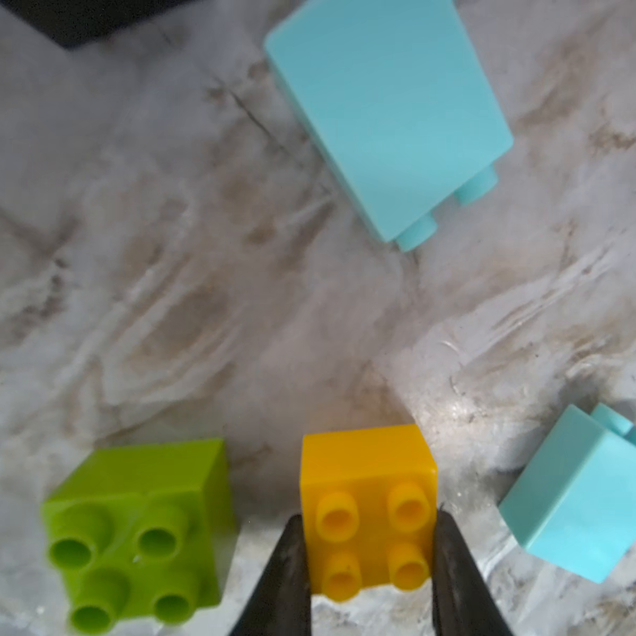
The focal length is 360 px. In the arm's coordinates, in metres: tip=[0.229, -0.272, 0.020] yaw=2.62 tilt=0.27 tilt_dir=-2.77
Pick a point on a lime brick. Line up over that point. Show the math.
Lime brick: pixel (138, 533)
Going straight down, the gripper lands at: (372, 532)
Error right in the image ~ -0.050 m
Error up in the image ~ 0.019 m
Image right, in the arm's axes = (cos(yaw), sin(yaw)) = (cos(2.62), sin(2.62)) = (-0.867, 0.498)
Image up, in the arm's axes = (-sin(yaw), cos(yaw)) = (-0.498, -0.867)
Move = error right * image right + error up * image up = -0.050 * (-0.867, 0.498) + 0.019 * (-0.498, -0.867) = (0.034, -0.041) m
Goal = tip + move = (0.229, -0.272) + (0.034, -0.041) = (0.263, -0.313) m
Length of the move = sqrt(0.034**2 + (-0.041)**2) = 0.053 m
Lined up before the move (within 0.02 m)? 0.053 >= 0.02, so no
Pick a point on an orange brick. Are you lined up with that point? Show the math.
Orange brick: pixel (368, 512)
Going straight down, the gripper lands at: (372, 532)
Error right in the image ~ -0.002 m
Error up in the image ~ 0.014 m
Image right, in the arm's axes = (cos(yaw), sin(yaw)) = (cos(2.62), sin(2.62)) = (-0.867, 0.498)
Image up, in the arm's axes = (-sin(yaw), cos(yaw)) = (-0.498, -0.867)
Move = error right * image right + error up * image up = -0.002 * (-0.867, 0.498) + 0.014 * (-0.498, -0.867) = (-0.005, -0.013) m
Goal = tip + move = (0.229, -0.272) + (-0.005, -0.013) = (0.224, -0.285) m
Length of the move = sqrt((-0.005)**2 + (-0.013)**2) = 0.014 m
Lined up (within 0.02 m)? 0.014 < 0.02, so yes
